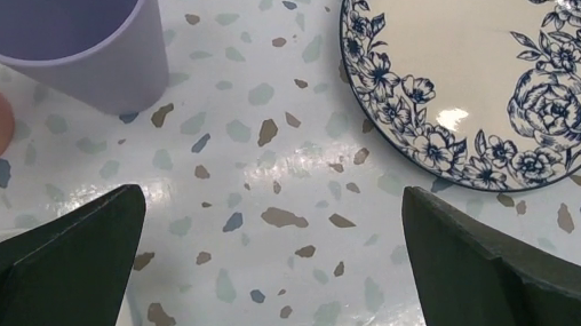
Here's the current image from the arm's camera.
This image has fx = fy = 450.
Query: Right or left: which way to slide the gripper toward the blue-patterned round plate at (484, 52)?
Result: Right
